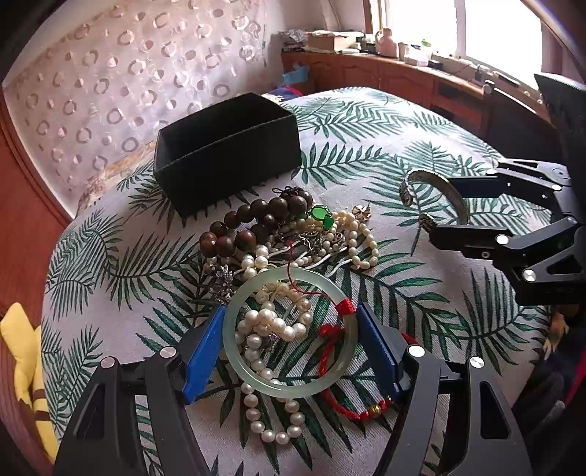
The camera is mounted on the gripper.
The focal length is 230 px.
the spot at column 308, row 259 observed depth = 14.7cm
camera depth of the spot at column 282, row 253 = 15.5cm
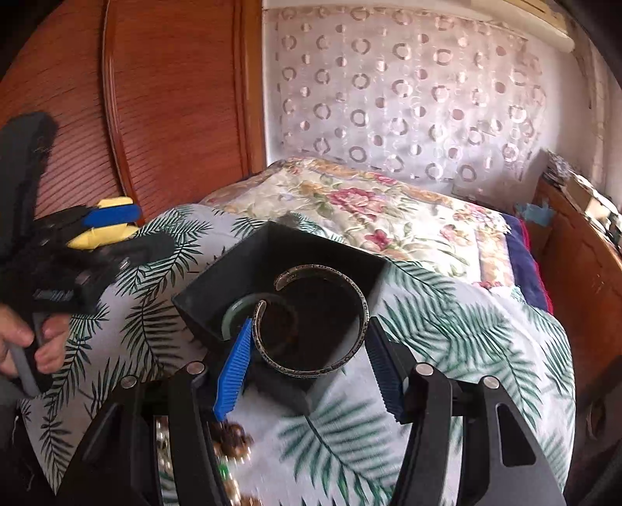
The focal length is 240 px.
the spot at column 297, row 468 observed depth = 11.8cm
camera depth of the spot at column 434, row 361 = 17.7cm
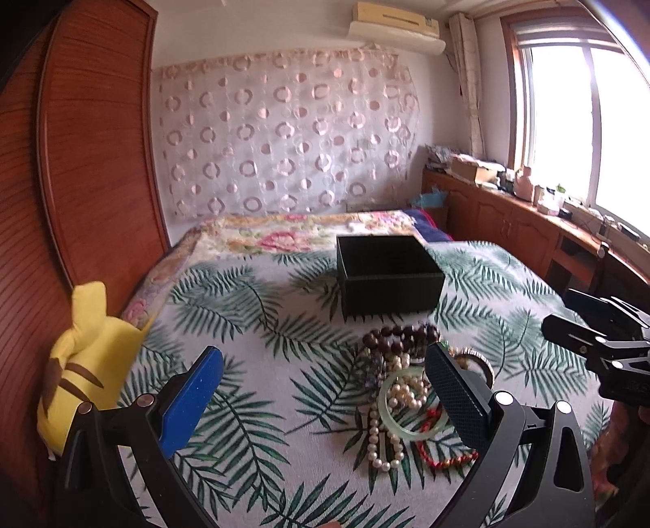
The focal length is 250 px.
the spot at column 371, row 101 observed depth = 174.9cm
camera depth of the spot at column 459, row 253 = 46.2cm
